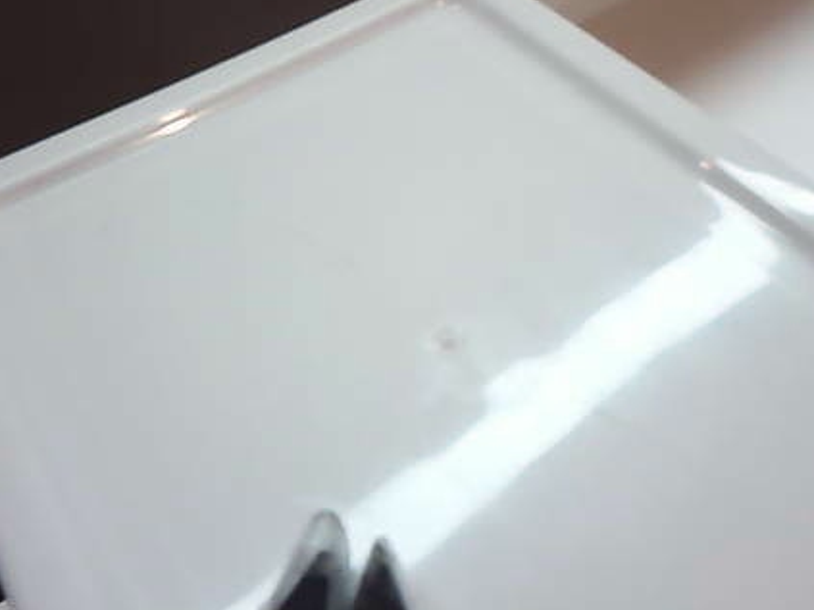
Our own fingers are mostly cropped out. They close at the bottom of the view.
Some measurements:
the lid located at (418, 270) lateral offset from jaws: right by 0.007 m
the lid located at (418, 270) approach depth from the fingertips: 0.049 m
